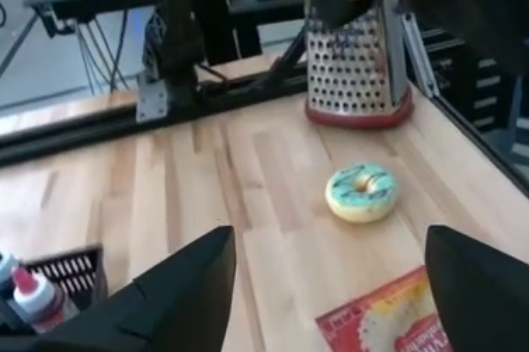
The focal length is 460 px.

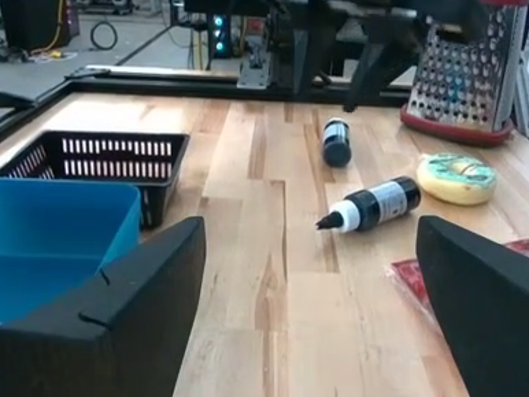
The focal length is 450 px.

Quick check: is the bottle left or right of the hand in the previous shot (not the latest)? Left
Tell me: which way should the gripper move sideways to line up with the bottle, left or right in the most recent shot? Right
